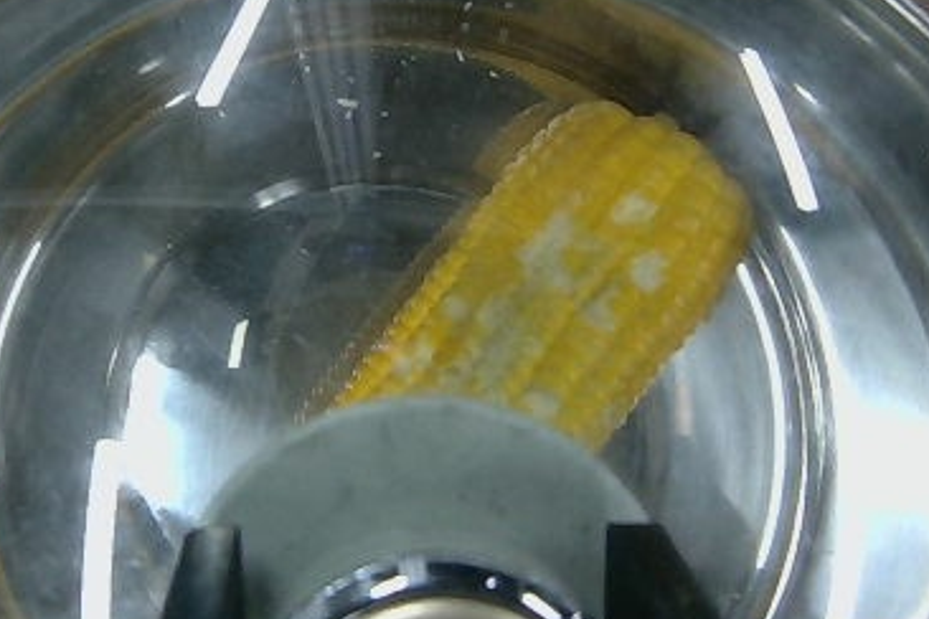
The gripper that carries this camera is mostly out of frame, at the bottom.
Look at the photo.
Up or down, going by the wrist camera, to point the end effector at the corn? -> up
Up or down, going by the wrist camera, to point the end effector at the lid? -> up
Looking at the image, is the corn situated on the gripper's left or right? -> right
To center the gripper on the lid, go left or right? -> left
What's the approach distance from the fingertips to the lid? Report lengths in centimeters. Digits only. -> 10.2
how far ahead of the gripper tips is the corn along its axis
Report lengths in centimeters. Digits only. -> 7.4
